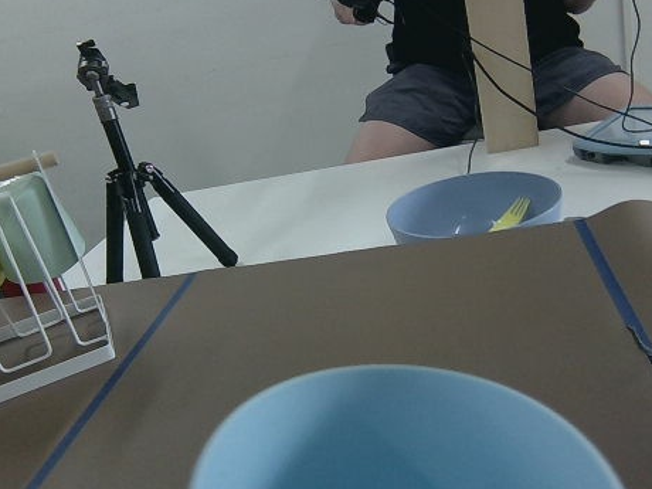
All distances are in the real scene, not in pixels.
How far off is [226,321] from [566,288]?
0.858 feet

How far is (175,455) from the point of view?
407 mm

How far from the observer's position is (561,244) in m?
0.497

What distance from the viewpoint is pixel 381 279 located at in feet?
1.717

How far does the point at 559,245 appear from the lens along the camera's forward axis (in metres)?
0.496

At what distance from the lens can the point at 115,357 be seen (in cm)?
53.0

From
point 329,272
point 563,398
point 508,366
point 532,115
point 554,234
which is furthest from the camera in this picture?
point 532,115

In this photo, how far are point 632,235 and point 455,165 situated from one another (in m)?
0.490

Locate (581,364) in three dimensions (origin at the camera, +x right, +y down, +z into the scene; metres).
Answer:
(0.147, 0.070, 0.377)

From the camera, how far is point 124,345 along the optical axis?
0.545 m

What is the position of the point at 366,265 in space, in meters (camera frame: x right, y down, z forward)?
(0.034, 0.018, 0.551)

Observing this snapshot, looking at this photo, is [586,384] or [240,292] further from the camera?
[240,292]

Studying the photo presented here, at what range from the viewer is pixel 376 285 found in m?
0.517

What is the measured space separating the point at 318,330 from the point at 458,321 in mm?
103

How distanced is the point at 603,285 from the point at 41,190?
0.473 metres

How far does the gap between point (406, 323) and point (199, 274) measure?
239 millimetres

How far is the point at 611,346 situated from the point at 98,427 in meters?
0.337

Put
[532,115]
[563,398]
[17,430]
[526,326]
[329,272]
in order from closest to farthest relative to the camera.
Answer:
[563,398] → [526,326] → [17,430] → [329,272] → [532,115]

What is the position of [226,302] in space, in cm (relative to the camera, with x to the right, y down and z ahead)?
(-8.5, 4.9, 56.0)

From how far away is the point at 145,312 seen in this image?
585mm

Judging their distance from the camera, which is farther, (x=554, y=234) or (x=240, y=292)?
(x=240, y=292)

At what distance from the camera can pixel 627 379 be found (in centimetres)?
35.9

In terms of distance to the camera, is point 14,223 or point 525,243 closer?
point 525,243
